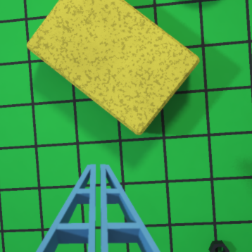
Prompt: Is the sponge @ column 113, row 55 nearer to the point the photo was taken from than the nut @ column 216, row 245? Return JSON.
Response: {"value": true}

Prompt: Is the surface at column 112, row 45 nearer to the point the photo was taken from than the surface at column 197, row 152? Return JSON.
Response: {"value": true}

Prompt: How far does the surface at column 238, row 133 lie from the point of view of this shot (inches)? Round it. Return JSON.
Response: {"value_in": 10}

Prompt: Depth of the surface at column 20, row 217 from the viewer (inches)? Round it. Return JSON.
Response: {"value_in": 10}

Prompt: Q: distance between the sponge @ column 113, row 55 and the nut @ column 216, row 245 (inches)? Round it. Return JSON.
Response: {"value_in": 7}

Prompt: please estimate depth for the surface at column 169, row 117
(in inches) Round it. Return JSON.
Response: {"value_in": 10}

